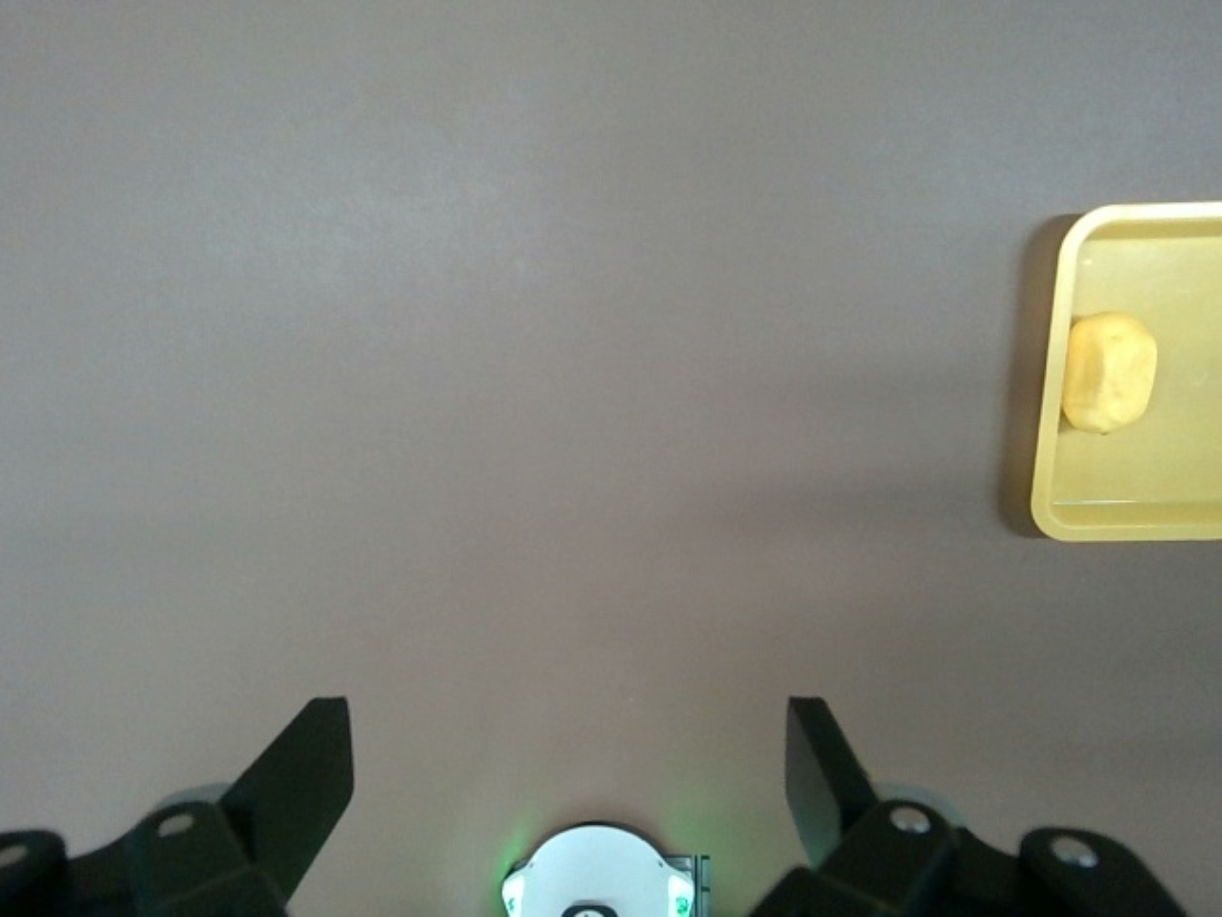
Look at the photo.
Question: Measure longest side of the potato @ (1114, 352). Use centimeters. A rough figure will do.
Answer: Maybe 9 cm.

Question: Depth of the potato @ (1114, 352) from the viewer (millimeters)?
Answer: Approximately 550 mm.

